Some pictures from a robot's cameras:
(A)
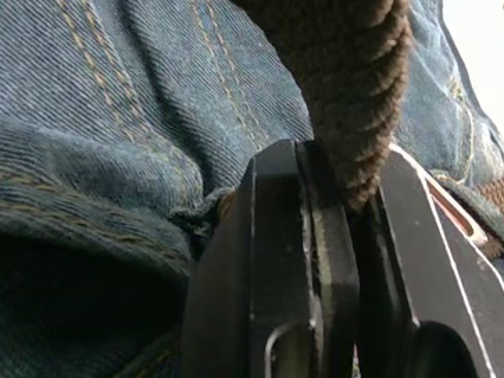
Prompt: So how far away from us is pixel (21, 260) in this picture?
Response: Approx. 3.1 inches

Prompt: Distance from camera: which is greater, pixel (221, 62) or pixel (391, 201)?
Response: Pixel (221, 62)

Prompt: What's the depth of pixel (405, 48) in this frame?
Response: Approx. 2.4 inches

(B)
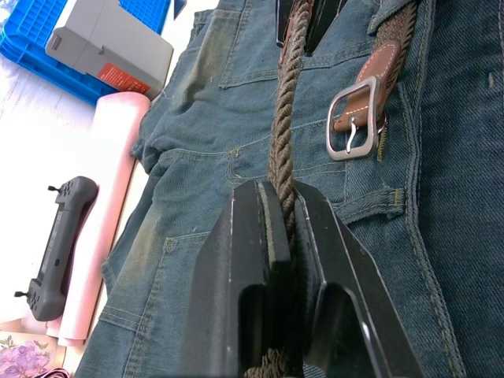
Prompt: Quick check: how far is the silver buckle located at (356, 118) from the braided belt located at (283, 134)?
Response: Approx. 4.7 inches

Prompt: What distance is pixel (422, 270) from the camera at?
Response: Approx. 5.3 inches

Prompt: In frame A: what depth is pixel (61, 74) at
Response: Approx. 4.2 inches

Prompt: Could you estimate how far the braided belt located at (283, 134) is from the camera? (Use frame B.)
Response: Approx. 3.3 inches

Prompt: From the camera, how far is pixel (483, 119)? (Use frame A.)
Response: Approx. 11.5 inches

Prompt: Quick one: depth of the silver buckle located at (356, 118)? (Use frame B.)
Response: Approx. 7.4 inches

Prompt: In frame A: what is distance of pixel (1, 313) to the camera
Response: Approx. 3.0 inches

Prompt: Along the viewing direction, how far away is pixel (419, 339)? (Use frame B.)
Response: Approx. 4.9 inches

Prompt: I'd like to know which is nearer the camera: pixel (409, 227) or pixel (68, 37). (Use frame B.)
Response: Pixel (409, 227)

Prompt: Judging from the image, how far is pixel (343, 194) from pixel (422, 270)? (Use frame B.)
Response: Approx. 2.6 inches

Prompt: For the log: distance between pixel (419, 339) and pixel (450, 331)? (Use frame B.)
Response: Approx. 0.5 inches

